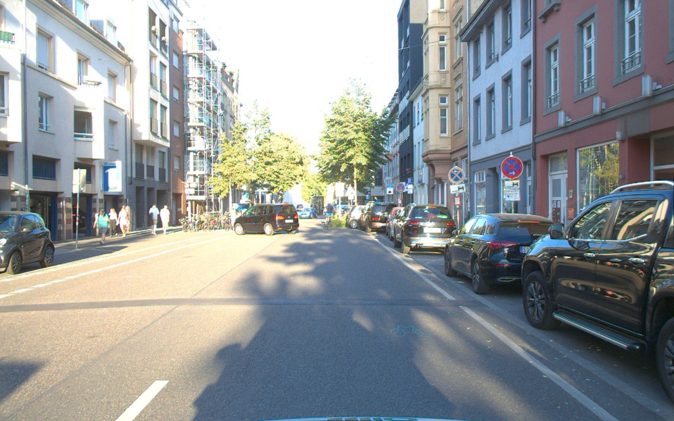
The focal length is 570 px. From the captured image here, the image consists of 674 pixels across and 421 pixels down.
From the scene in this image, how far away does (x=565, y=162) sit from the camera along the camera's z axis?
17.9 metres

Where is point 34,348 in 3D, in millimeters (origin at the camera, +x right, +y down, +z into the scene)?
(-3407, 1490, 6267)

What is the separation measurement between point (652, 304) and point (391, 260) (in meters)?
11.5

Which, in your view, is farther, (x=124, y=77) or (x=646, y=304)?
(x=124, y=77)

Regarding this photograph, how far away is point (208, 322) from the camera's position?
748 cm

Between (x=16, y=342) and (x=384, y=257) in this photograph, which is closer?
(x=16, y=342)

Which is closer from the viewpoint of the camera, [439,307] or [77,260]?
[439,307]

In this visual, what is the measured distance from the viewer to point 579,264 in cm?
650

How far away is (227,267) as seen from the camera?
46.5 feet

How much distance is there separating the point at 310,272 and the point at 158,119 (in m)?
29.8

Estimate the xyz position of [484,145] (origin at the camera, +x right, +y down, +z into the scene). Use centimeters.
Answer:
(657, -272, 2624)

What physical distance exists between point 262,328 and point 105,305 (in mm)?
3235

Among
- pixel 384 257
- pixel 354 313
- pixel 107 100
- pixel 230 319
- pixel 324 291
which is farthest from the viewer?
pixel 107 100

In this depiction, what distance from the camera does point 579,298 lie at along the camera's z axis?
21.4 feet

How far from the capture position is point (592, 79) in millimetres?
15556

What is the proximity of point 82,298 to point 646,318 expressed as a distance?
8735 millimetres

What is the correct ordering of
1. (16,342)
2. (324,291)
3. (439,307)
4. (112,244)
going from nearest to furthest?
(16,342) < (439,307) < (324,291) < (112,244)

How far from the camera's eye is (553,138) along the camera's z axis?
18.0m

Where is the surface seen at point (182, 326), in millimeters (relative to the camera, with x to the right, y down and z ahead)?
(-2066, 1458, 7293)

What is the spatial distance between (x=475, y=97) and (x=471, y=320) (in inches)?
844

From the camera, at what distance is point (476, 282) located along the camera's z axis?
10.8 meters

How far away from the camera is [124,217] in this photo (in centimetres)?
3093

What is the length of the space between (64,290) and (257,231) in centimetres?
1962
